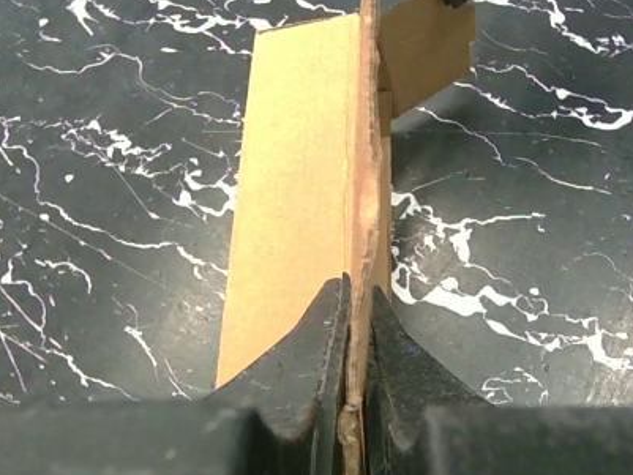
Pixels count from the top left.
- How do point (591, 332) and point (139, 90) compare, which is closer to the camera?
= point (591, 332)
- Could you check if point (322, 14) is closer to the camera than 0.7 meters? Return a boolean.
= True
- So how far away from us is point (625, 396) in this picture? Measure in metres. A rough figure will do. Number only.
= 0.29
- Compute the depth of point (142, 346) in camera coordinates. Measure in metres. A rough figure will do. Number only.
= 0.33
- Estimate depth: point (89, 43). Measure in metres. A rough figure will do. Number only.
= 0.41
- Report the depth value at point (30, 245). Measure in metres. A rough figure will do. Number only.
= 0.36
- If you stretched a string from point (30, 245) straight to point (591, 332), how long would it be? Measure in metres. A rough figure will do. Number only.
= 0.31
